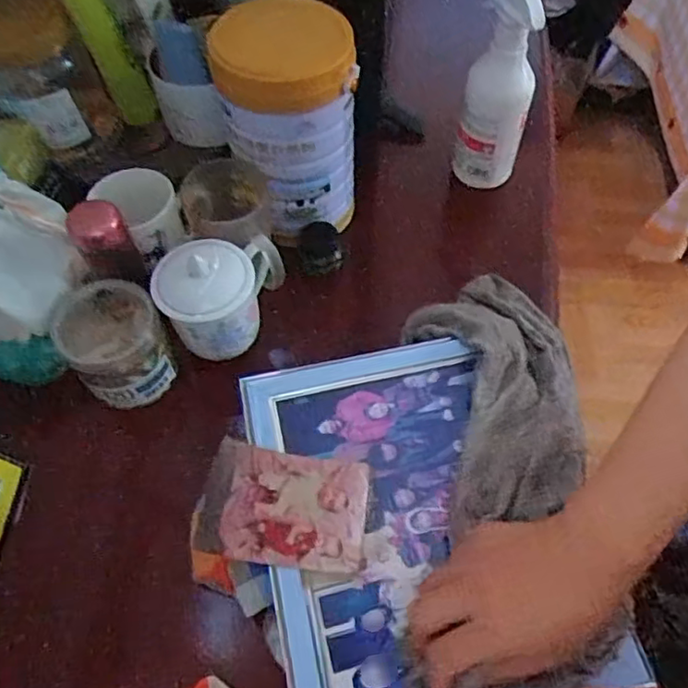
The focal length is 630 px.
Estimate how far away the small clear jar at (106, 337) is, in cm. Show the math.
Edge pixels: (84, 285), (145, 407)
Physical size ≈ 12.0 cm
Apparent size = √((145 − 84)² + (407 − 285)²) = 136 px
Distance from the camera = focal length × physical size ÷ apparent size = 630 × 12.0 ÷ 136 = 55.6 cm
